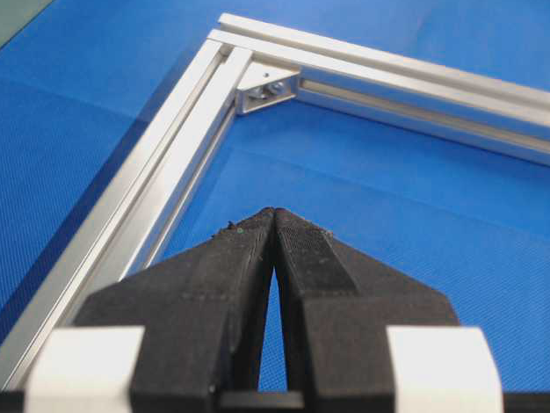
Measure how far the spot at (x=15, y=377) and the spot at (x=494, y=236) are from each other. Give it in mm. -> 221
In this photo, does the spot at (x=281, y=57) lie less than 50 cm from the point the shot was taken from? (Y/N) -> Y
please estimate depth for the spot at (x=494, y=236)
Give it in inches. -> 10.9
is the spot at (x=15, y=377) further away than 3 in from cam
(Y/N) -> Y
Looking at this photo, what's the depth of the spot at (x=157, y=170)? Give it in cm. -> 26.1
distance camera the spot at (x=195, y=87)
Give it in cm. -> 29.3
